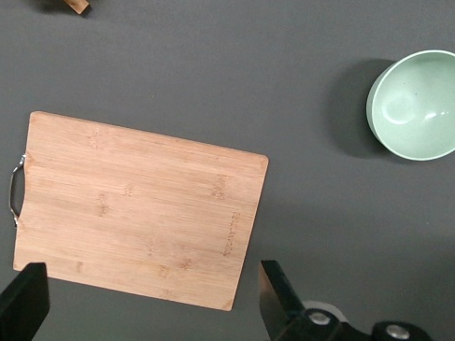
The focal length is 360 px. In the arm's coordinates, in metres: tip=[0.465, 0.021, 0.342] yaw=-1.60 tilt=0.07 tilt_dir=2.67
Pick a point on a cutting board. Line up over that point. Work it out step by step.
Cutting board: at (134, 211)
Where the gripper would land: (177, 155)
Error right in the image ≈ -0.065 m
Error up in the image ≈ -0.081 m
Image right, in the arm's axes = (cos(yaw), sin(yaw)) = (cos(-1.60), sin(-1.60)) = (-0.029, -1.000)
Image up, in the arm's axes = (-sin(yaw), cos(yaw)) = (1.000, -0.029)
Move = error right × image right + error up × image up = -0.065 × (-0.029, -1.000) + (-0.081) × (1.000, -0.029) = (-0.079, 0.067) m
Target = tip + move = (0.465, 0.021) + (-0.079, 0.067) = (0.386, 0.088) m
Distance to move = √((-0.079)² + 0.067²) = 0.104 m
Lined up before moving (within 0.02 m)? 0.104 ≥ 0.02, so no
